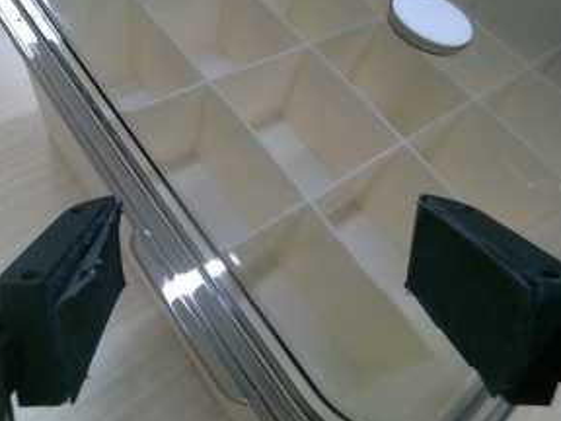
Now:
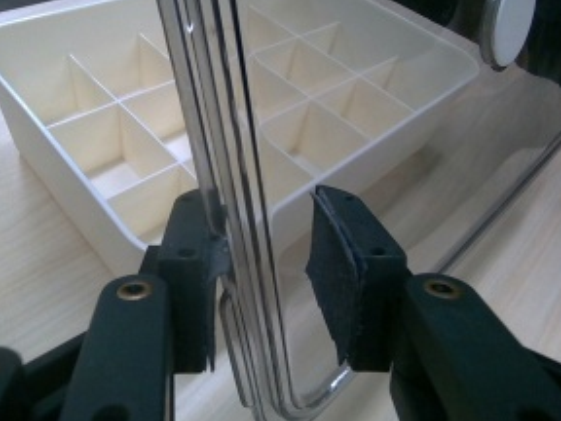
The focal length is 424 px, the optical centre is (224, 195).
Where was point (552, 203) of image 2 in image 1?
out of view
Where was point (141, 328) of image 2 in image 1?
on the gripper
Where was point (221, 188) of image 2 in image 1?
moved
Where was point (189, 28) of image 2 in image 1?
moved
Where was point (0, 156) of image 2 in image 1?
[24, 137]
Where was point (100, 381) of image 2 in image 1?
on the gripper
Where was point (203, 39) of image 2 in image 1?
moved
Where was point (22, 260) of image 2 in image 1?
hidden
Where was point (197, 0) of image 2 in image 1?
moved
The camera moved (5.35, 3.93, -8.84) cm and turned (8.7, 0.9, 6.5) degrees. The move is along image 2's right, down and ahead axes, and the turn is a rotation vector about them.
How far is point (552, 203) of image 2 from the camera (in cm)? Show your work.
Match in image 1: out of view, so can't triangulate
Estimated depth ≈ 33.6 cm
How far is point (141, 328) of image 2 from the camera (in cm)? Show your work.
Match in image 1: it moves with the camera, so can't triangulate
Estimated depth ≈ 6.2 cm
